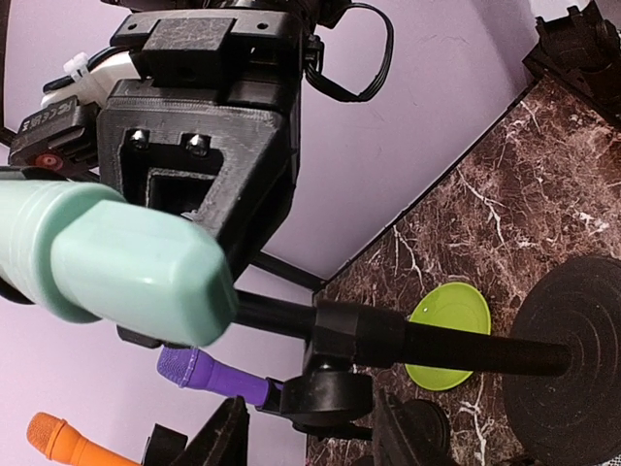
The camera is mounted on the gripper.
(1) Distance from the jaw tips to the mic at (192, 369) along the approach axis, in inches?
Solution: 6.2 in.
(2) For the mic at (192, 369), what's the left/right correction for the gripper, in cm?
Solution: Left: 11.2 cm.
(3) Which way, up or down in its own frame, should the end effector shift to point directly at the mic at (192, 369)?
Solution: Down.
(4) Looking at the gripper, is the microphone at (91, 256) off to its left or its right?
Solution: Left.
